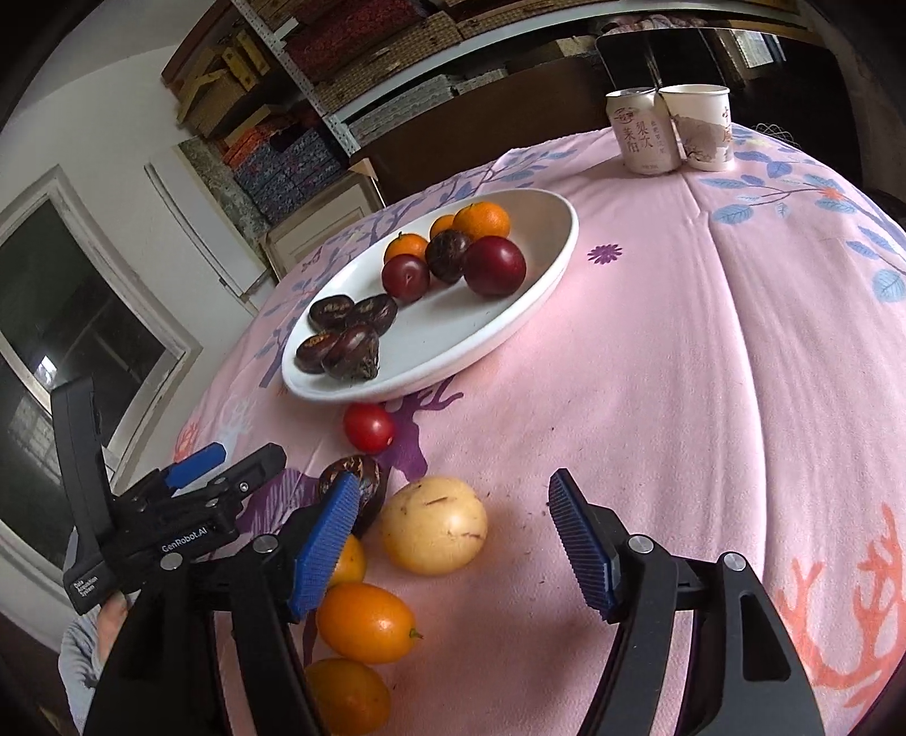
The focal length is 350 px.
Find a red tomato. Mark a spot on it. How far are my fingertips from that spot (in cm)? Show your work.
Where the fingertips would meet: at (458, 482), depth ~ 12.9 cm
Red tomato: at (370, 427), depth ~ 18.6 cm
Ahead = object depth - fingertip depth = 18.6 - 12.9 = 5.7 cm
Right of the fingertips ~ -4.8 cm
Down from the fingertips ~ -1.4 cm
Total distance = sqrt(ahead**2 + right**2 + down**2) = sqrt(5.7**2 + (-4.8)**2 + (-1.4)**2) = 7.6 cm
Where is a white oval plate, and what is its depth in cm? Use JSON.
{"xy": [543, 282], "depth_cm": 16.5}
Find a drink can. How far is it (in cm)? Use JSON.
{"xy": [643, 133], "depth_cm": 22.8}
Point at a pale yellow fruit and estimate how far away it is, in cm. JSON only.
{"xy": [433, 523], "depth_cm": 12.2}
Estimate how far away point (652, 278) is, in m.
0.179
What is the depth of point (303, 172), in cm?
116.9
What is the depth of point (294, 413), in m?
0.276
